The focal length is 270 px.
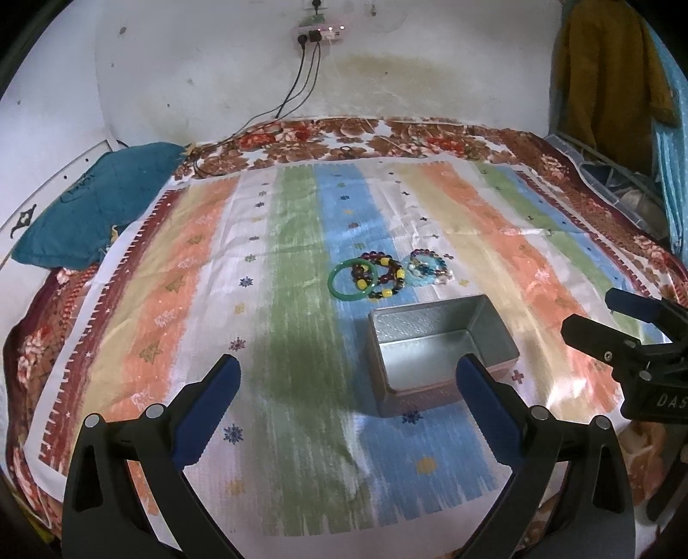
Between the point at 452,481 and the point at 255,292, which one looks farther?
the point at 255,292

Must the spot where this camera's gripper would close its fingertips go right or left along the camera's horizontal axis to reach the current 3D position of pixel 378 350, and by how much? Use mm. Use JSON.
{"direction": "right", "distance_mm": 27}

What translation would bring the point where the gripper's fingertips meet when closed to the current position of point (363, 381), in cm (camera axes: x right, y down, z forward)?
(1.6, 7.1, 14.2)

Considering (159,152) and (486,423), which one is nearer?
(486,423)

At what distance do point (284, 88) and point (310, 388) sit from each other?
99.1cm

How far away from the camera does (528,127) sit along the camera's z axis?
91.0cm

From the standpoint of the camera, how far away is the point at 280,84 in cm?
74.8

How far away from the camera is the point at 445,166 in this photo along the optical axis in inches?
28.40

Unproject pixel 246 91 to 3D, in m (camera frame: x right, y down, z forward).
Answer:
(-0.382, -0.718, 0.740)

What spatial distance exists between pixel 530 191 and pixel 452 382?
2.576ft

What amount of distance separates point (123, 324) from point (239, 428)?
28.0cm

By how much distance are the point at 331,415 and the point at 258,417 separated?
0.07 metres

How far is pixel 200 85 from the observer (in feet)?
2.21

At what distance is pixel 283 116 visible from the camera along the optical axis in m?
0.84

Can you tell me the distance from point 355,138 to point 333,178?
0.32m

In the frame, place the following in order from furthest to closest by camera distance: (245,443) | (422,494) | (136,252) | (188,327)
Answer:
1. (136,252)
2. (188,327)
3. (245,443)
4. (422,494)

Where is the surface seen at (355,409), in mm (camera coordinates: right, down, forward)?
(8, 128, 248)

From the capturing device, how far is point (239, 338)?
0.31 metres

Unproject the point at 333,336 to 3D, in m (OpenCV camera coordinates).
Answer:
(-0.018, 0.064, 0.316)

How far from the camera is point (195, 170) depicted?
72.0 cm

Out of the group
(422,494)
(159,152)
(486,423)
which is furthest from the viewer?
(159,152)

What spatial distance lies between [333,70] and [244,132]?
413 millimetres

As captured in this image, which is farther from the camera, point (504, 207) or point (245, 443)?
point (504, 207)

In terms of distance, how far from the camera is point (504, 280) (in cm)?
38.1

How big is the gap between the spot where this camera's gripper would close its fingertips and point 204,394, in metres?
0.07

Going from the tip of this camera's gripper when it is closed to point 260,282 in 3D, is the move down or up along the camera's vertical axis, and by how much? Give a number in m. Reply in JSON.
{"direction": "up", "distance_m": 0.037}

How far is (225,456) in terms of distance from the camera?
20.1 centimetres
